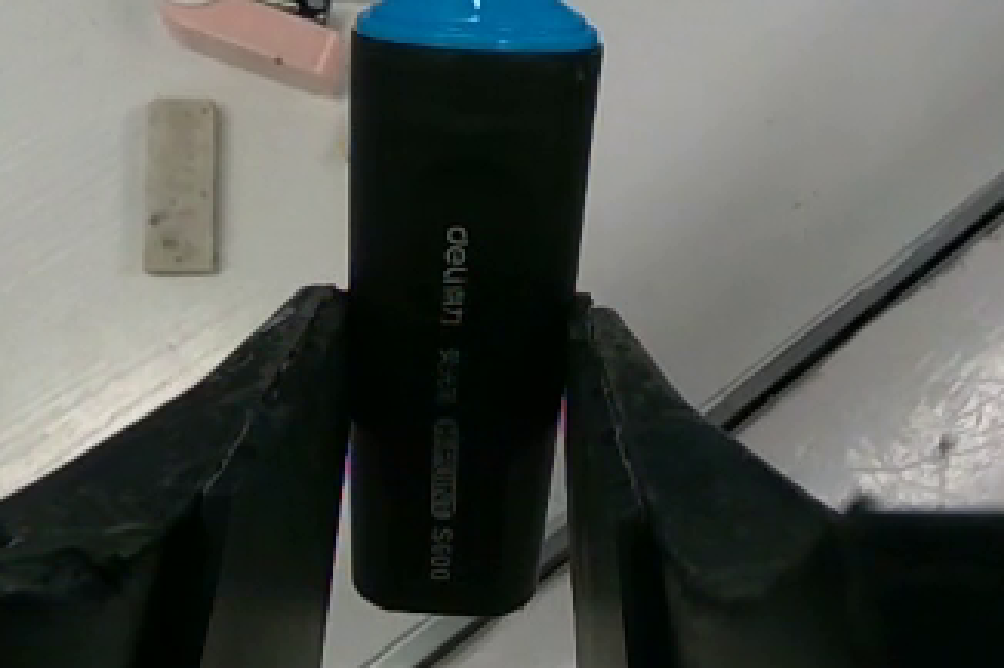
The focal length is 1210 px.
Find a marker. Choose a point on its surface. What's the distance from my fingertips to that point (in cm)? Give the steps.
Where the fingertips would meet: at (456, 324), depth ≈ 14.9 cm
Marker: at (475, 63), depth ≈ 12.9 cm
Forward = object depth − fingertip depth = 12.9 − 14.9 = -2.0 cm
Right of the fingertips ≈ 0.3 cm
Down from the fingertips ≈ -3.0 cm
Total distance = √(forward² + right² + down²) = √((-2.0)² + 0.3² + (-3.0)²) = 3.6 cm
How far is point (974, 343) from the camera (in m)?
0.401
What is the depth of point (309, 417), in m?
0.110
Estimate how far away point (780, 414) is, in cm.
38.6
